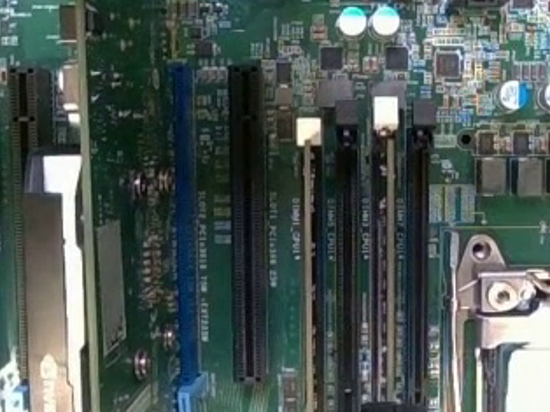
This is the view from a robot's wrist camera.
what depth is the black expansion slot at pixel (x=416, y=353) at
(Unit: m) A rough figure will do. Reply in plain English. The camera is 0.20 meters from the black expansion slot at pixel (x=416, y=353).
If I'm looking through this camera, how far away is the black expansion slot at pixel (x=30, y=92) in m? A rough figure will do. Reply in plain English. I'd estimate 0.19 meters.
